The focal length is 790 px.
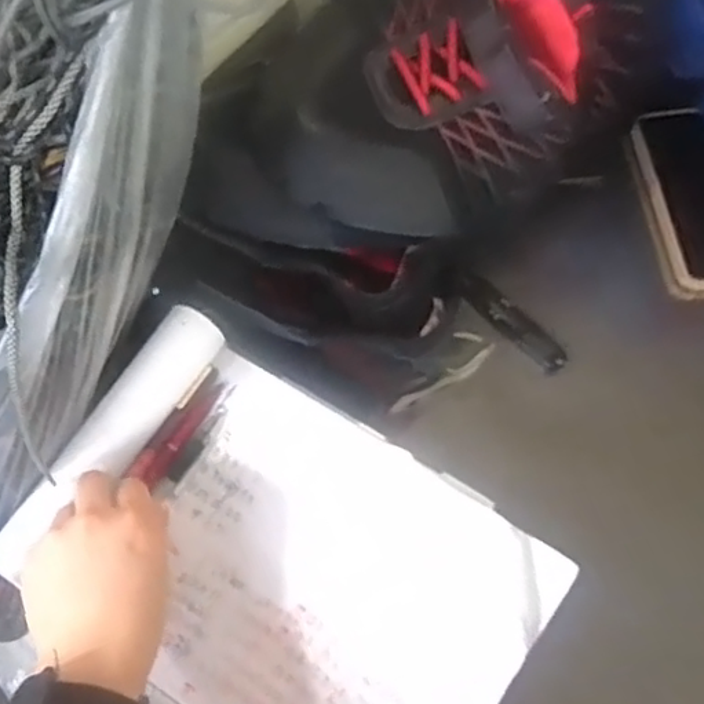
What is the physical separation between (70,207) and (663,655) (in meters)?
0.504

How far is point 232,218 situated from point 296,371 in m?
0.134

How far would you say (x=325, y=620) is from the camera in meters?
0.437

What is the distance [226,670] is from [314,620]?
58 millimetres

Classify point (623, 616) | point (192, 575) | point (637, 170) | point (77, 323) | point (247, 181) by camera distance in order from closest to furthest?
point (77, 323) → point (192, 575) → point (247, 181) → point (623, 616) → point (637, 170)

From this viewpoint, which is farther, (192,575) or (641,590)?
(641,590)

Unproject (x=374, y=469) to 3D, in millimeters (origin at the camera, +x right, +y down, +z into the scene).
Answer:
(11, 72, 477)

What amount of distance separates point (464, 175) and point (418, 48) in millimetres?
78

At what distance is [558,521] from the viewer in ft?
1.991

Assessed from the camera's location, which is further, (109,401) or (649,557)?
(649,557)

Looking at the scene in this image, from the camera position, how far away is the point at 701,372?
2.241 ft

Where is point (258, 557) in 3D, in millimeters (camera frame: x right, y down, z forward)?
(-55, 121, 447)

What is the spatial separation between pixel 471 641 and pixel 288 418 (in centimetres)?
16.7

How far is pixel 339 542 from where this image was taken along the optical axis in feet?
1.504

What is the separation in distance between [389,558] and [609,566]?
0.725 feet

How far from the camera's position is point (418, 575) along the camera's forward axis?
45.4 centimetres

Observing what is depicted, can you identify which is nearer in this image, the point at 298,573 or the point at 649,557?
the point at 298,573

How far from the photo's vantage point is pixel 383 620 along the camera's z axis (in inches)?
17.41

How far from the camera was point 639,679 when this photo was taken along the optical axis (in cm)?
57.6

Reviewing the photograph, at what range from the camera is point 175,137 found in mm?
404

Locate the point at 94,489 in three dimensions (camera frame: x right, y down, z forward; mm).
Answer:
(-134, 71, 387)

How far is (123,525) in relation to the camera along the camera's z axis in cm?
35.6

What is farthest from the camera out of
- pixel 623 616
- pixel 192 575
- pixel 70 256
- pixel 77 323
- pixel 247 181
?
pixel 623 616
